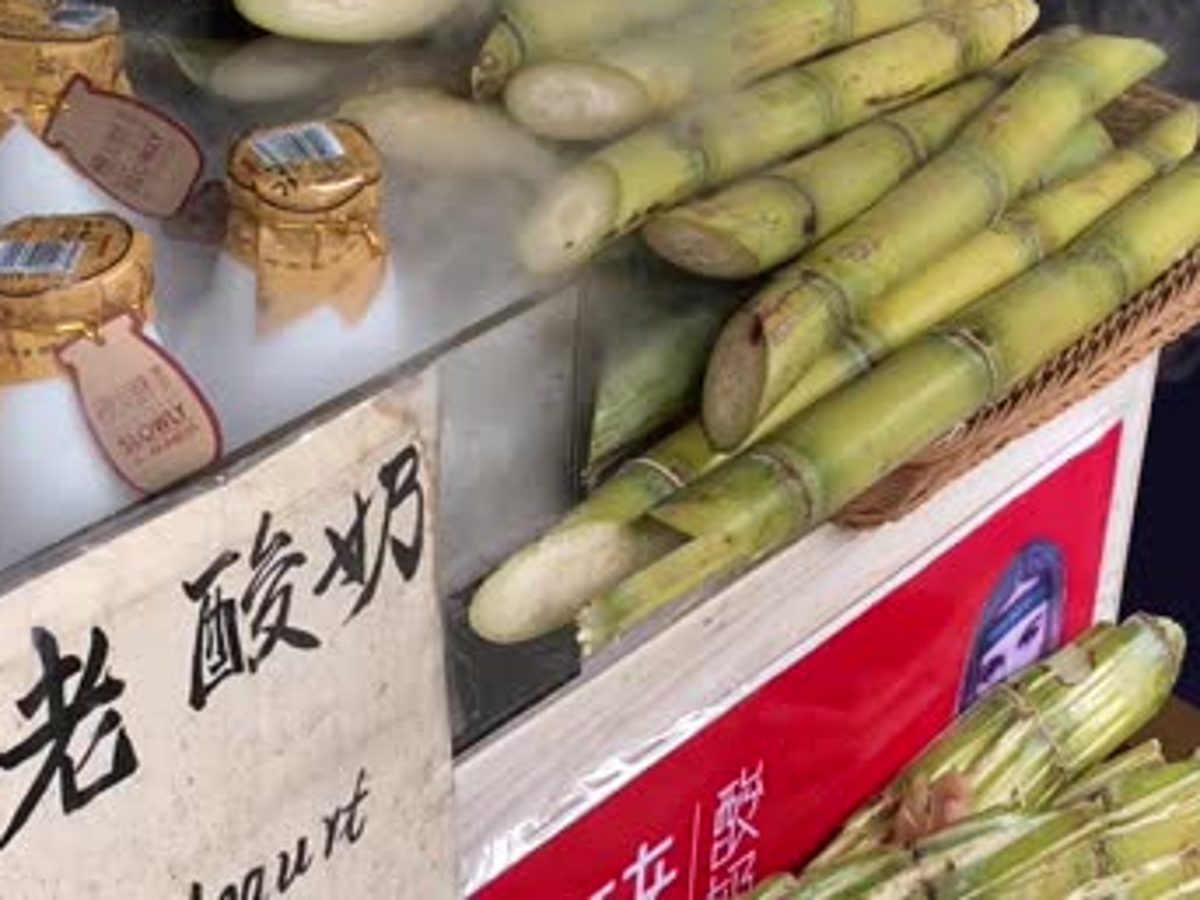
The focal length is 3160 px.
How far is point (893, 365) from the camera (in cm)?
145.3
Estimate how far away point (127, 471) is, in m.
1.09
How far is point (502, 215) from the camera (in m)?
1.37
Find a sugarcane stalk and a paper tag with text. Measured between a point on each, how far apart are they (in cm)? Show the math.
Sugarcane stalk: pixel (911, 397), depth ≈ 143.8 cm
Paper tag with text: pixel (141, 407), depth ≈ 109.4 cm
Gap across the image ≈ 31.3 cm
Depth gap = 143.8 - 109.4 = 34.4 cm
Distance = sqrt(gap across the image^2 + depth gap^2) = sqrt(31.3^2 + 34.4^2) = 46.5 cm
